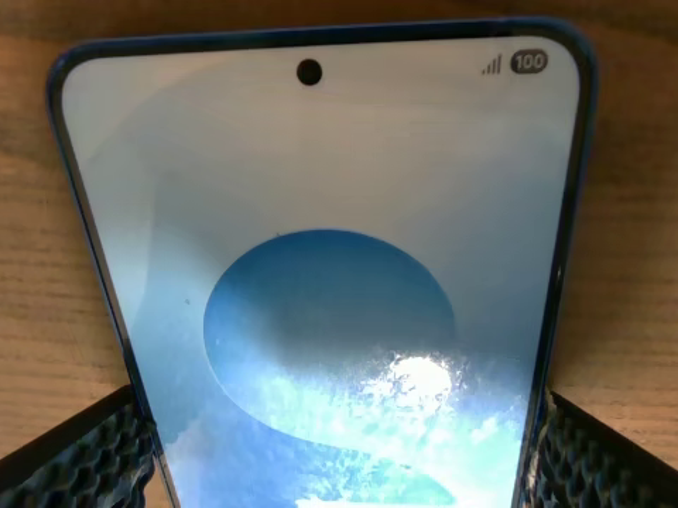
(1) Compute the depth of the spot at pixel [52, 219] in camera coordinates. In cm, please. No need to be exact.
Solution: 8 cm
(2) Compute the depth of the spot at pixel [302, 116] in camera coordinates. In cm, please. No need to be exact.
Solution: 7 cm
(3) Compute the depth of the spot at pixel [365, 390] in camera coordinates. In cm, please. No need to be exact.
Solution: 8 cm
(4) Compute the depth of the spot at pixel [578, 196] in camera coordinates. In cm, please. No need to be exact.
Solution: 7 cm
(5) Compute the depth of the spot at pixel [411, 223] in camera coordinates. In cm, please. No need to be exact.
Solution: 7 cm
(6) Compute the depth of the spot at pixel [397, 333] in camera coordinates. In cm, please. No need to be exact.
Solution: 8 cm
